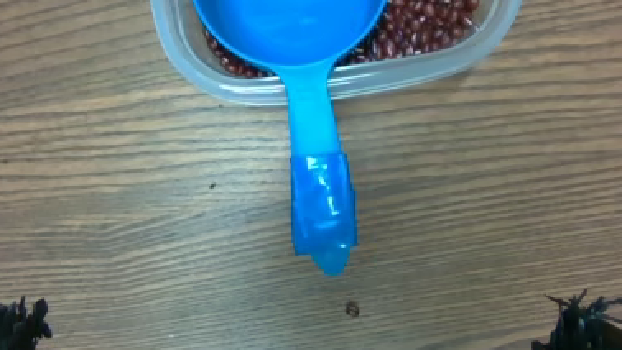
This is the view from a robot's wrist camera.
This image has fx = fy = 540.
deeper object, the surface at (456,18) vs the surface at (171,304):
the surface at (171,304)
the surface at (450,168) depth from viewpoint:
0.301 m
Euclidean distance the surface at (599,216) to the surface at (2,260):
0.340 m
